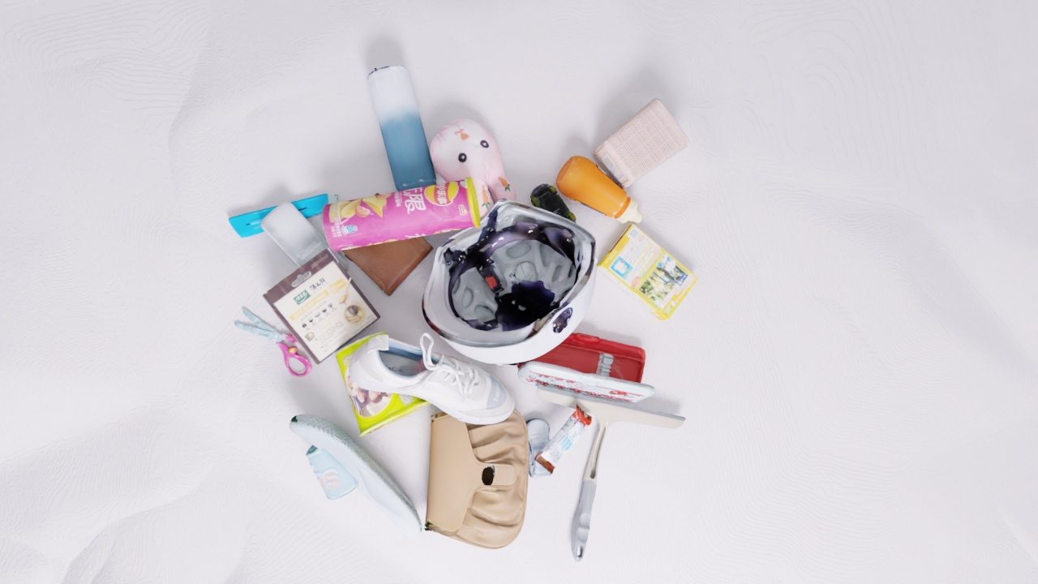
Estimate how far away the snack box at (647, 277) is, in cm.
117.6
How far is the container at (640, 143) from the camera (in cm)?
115.9
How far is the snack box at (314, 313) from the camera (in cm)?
105.5
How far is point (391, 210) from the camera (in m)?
1.01
